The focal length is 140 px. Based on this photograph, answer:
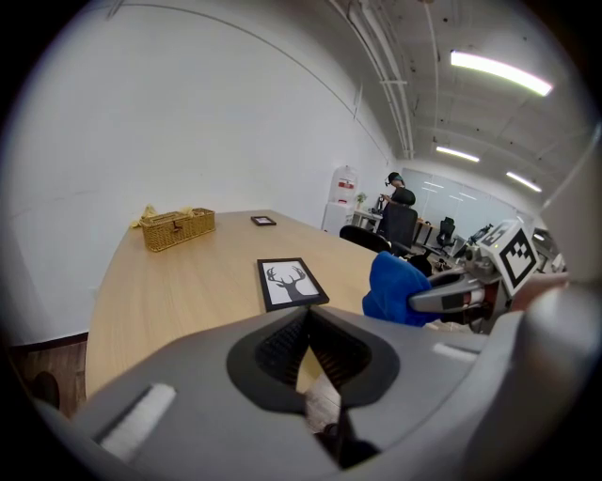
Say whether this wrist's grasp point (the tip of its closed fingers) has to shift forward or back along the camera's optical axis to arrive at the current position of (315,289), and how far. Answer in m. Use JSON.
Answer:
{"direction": "forward", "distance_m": 0.238}

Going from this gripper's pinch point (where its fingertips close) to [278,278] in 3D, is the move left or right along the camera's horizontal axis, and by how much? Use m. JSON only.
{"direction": "left", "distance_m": 0.069}

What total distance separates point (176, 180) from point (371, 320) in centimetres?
102.2

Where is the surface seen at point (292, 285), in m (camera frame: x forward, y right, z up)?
(0.353, -0.025, -0.116)

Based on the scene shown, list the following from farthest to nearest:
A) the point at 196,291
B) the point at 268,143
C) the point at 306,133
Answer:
the point at 306,133 > the point at 268,143 > the point at 196,291

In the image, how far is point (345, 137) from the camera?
5.182 feet

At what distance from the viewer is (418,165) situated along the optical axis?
3412mm

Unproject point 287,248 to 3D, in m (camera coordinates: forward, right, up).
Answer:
(0.567, -0.058, -0.034)

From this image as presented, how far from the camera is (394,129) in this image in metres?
2.756

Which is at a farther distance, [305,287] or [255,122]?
[255,122]

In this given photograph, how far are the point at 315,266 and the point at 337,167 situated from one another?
165.1 cm

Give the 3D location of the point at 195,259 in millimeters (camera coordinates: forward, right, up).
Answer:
(382, -337, -62)

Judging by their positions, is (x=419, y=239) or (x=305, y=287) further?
(x=419, y=239)

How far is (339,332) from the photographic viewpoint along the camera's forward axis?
0.071 m

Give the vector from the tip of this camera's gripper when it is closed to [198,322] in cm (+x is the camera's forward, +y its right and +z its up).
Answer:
(10.0, -20.6, -10.5)

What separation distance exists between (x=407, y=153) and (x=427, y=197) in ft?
4.937

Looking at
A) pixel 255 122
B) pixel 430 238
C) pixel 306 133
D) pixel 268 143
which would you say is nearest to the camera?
pixel 255 122

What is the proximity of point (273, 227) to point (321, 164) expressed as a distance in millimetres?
1100

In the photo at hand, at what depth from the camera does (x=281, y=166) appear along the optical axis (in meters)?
1.123

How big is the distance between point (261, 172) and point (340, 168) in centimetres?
106.1

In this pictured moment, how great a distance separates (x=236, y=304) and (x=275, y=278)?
122mm

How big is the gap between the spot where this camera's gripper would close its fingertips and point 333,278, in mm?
326

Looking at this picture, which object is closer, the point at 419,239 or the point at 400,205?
the point at 400,205

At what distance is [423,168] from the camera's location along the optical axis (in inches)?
130.16

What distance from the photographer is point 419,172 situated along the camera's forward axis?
3422 mm

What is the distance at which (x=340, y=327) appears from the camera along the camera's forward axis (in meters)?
0.072

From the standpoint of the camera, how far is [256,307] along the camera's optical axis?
27.8cm
